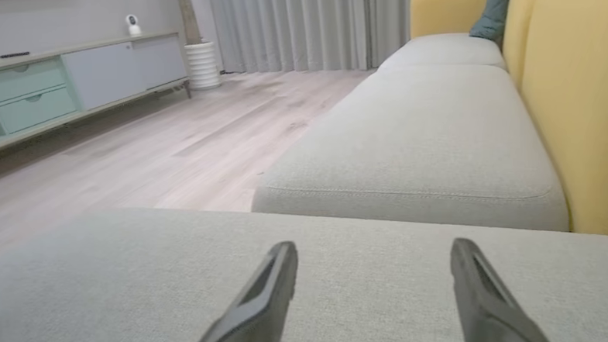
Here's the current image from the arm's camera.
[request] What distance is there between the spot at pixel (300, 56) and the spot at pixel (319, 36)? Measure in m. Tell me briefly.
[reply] Roughly 0.29 m.
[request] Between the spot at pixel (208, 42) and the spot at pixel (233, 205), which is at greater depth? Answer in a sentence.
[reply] The spot at pixel (208, 42) sits farther back.
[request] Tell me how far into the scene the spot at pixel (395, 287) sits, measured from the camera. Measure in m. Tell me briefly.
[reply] Depth: 0.34 m.
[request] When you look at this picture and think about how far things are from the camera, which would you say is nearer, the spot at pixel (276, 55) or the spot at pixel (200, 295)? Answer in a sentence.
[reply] The nearer one is the spot at pixel (200, 295).
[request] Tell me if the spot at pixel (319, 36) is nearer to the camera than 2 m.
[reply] No.
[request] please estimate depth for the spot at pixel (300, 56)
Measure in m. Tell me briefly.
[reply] 4.06 m or so.
